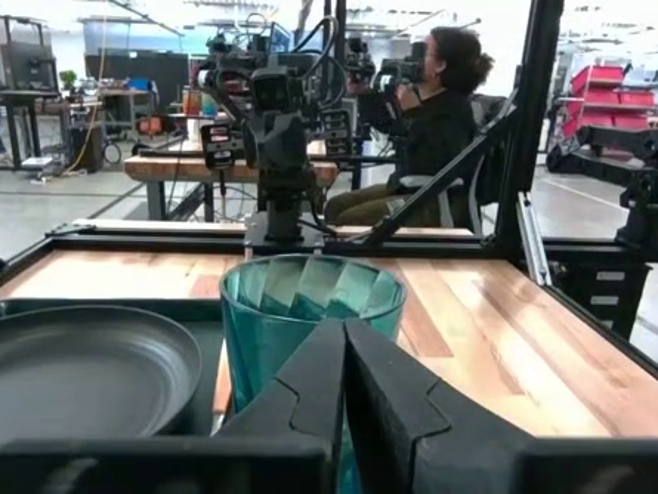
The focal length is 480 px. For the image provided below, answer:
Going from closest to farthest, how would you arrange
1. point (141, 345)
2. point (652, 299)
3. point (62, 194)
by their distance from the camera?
point (141, 345)
point (652, 299)
point (62, 194)

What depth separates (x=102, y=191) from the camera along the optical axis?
4529 mm

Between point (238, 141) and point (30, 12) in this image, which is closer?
point (238, 141)

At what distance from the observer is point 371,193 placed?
6.983ft

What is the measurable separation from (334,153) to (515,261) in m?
0.367

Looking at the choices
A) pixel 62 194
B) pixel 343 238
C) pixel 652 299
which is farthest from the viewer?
pixel 62 194

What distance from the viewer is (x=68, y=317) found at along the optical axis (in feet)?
1.494

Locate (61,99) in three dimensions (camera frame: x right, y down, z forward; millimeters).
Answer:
(-2859, -1571, 4967)

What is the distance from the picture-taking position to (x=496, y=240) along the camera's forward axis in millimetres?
780

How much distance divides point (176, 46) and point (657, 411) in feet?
18.345

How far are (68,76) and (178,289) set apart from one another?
551.1 cm

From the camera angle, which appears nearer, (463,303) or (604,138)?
(463,303)

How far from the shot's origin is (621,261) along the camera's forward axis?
79.9 cm

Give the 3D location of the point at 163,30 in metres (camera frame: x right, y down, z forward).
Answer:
(-1.773, -2.314, 5.055)

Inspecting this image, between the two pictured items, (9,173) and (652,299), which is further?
(9,173)

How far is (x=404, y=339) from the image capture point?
519 mm

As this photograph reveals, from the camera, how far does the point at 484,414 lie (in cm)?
6.5

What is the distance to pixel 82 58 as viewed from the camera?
16.835 ft

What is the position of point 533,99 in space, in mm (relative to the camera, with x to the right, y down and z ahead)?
(299, -216, 722)

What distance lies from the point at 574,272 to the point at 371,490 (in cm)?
81.8

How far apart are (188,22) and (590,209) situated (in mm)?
4312

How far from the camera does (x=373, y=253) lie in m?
0.767

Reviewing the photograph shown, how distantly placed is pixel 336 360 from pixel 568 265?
0.812 meters
